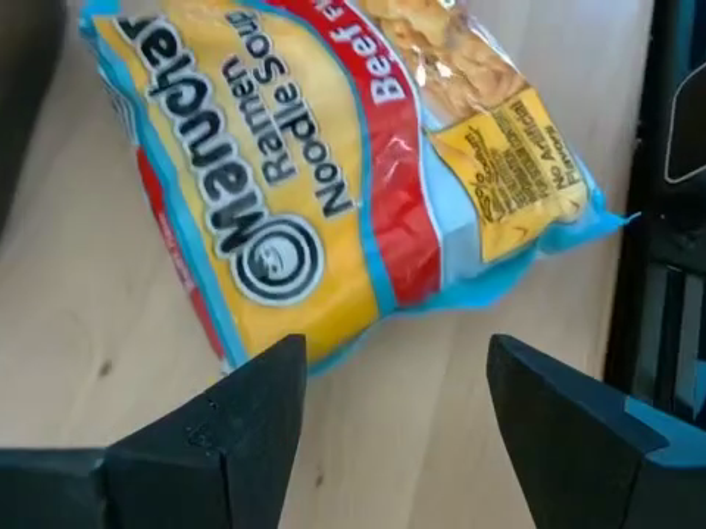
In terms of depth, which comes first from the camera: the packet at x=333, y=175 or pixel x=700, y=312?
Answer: packet at x=333, y=175
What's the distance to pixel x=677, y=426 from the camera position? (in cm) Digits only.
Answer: 6.4
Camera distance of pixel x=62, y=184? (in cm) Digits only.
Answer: 15.5
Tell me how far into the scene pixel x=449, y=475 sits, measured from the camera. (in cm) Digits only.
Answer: 14.1
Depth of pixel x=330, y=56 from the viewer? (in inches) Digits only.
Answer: 5.2
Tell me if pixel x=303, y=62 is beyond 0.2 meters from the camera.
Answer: no
